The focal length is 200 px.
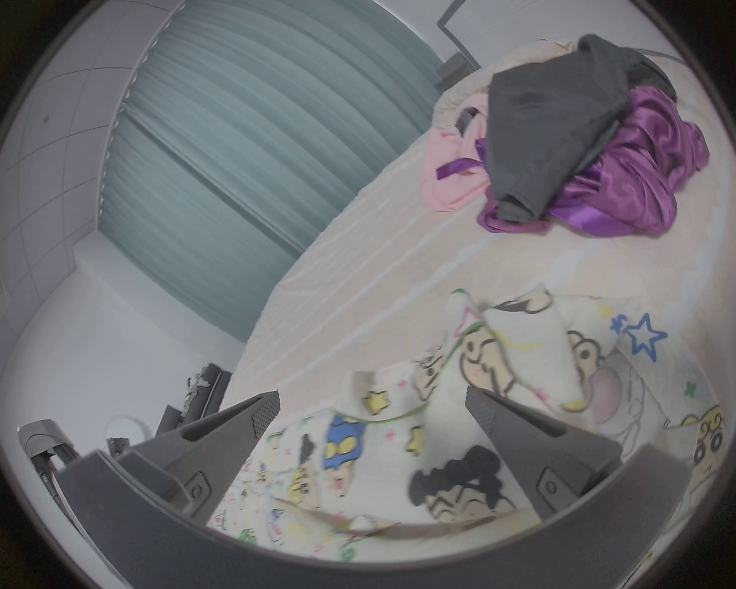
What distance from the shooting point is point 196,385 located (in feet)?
5.132

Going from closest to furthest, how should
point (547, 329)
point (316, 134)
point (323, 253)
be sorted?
point (547, 329) < point (323, 253) < point (316, 134)

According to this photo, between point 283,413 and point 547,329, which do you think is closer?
point 547,329

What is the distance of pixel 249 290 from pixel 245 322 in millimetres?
481

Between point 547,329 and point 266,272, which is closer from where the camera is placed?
point 547,329

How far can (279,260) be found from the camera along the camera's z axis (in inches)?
61.71

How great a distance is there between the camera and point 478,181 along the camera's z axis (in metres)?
0.213

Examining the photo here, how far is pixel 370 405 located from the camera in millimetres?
146

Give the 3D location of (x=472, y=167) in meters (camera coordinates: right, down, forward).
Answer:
(0.141, -0.170, 0.218)

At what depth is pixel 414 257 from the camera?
0.246 m

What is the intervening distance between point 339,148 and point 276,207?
62.3 centimetres

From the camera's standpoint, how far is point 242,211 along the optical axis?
1.320 metres

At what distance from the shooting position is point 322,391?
0.707ft

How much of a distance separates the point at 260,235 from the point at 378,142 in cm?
111.5

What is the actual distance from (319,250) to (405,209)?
0.547 metres

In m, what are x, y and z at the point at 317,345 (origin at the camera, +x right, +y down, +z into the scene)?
(-0.079, 0.080, 0.304)

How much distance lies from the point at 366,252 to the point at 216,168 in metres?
1.592

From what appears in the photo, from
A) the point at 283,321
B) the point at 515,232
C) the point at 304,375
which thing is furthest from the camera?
the point at 283,321

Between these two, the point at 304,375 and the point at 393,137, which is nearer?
the point at 304,375

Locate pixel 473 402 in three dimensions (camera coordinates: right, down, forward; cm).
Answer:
(5.0, 5.1, 8.0)

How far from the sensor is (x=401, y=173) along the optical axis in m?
0.596

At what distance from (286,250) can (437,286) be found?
156.9 cm

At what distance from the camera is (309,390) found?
0.241 m
